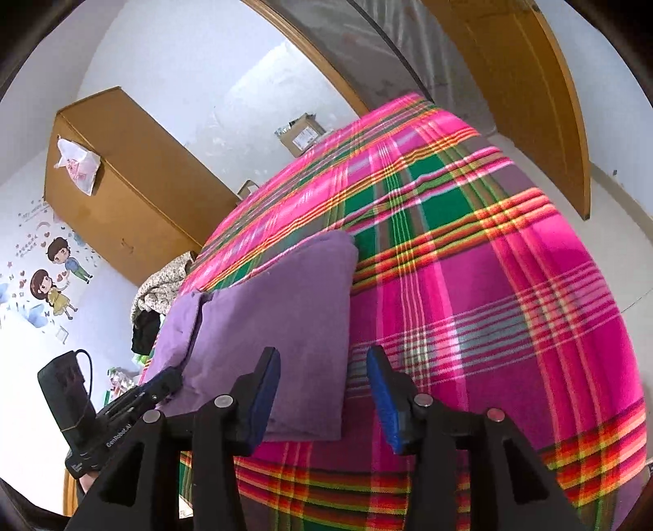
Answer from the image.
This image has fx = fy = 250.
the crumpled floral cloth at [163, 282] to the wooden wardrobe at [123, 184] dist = 57.6 centimeters
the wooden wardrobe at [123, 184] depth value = 88.0 centimeters
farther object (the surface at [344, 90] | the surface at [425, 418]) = the surface at [344, 90]
